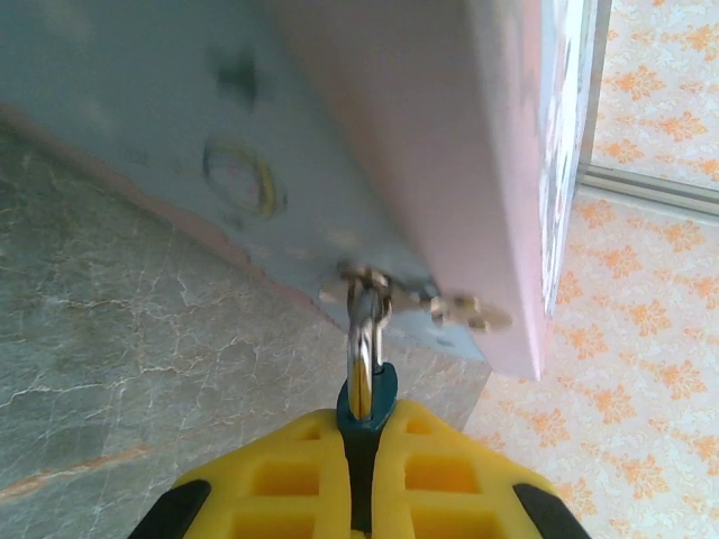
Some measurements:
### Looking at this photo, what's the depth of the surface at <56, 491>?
13.3 cm

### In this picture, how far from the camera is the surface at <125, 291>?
12.7 cm

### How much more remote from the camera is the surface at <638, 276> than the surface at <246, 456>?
60.7 cm

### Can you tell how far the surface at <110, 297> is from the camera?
12.5 cm

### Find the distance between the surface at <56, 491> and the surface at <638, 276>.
76.3 cm

